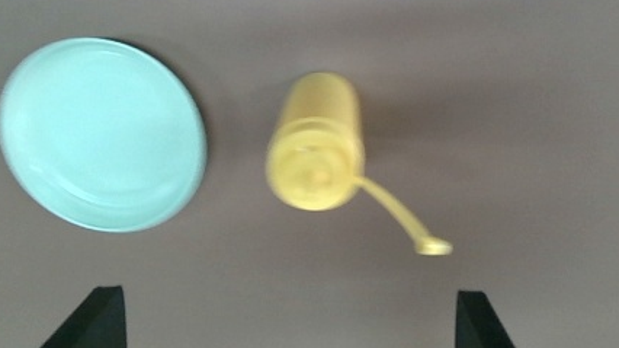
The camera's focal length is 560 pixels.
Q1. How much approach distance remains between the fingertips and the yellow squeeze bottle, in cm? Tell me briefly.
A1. That'd be 21.6 cm.

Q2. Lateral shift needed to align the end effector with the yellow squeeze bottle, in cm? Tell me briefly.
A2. 0.1 cm to the right.

